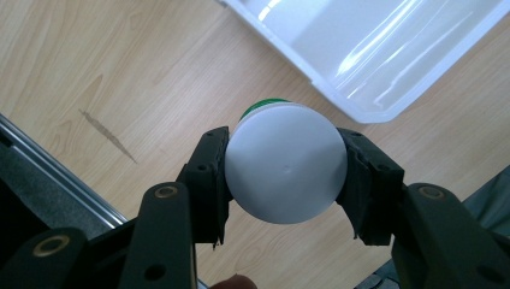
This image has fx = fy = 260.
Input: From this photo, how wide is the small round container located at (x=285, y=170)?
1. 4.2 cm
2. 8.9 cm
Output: 1
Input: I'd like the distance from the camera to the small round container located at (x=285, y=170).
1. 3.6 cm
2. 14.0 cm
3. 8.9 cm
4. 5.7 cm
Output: 3
